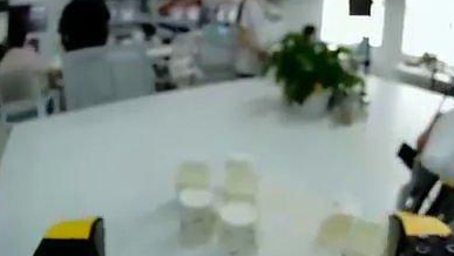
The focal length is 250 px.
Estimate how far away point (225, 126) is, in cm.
83.2
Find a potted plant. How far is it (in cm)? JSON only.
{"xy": [314, 75], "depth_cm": 83.6}
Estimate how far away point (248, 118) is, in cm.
91.3
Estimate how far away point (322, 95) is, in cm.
89.1
